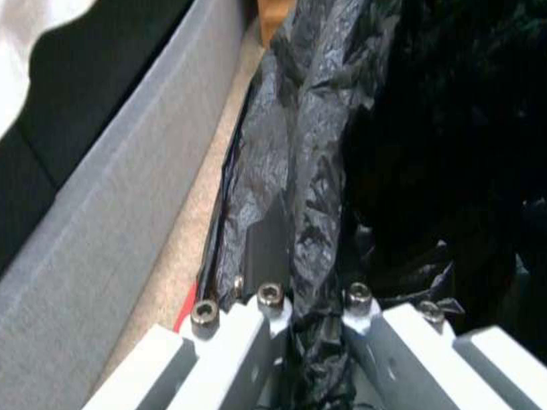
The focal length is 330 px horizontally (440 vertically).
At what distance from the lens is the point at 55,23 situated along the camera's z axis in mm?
325

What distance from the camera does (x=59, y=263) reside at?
0.376m

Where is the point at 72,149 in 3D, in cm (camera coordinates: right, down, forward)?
(-26.2, -5.4, 41.7)

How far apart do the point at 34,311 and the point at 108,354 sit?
134mm

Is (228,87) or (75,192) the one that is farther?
(228,87)

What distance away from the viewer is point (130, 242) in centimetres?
49.0

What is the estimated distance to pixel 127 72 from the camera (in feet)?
1.682

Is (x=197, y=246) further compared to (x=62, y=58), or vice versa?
(x=197, y=246)

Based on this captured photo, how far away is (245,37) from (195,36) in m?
0.330

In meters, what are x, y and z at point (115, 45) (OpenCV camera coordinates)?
(-0.236, -0.178, 0.482)

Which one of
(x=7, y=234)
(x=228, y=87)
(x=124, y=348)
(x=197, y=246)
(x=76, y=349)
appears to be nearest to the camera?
(x=7, y=234)

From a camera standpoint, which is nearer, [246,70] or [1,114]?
[1,114]

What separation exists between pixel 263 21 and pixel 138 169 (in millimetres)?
569

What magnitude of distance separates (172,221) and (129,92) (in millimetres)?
182

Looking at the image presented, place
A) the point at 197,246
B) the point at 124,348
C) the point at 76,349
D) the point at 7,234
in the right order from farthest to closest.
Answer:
the point at 197,246 → the point at 124,348 → the point at 76,349 → the point at 7,234

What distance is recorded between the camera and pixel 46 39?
0.371 m

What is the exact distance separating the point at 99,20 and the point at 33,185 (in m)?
0.196

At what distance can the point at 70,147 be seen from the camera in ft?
1.357

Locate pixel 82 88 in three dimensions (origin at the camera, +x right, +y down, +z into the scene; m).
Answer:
(-0.255, -0.117, 0.428)

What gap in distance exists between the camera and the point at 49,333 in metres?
0.366

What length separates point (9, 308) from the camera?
325 mm

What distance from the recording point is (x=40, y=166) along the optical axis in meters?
0.373

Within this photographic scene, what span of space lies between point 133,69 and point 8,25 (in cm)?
26.0
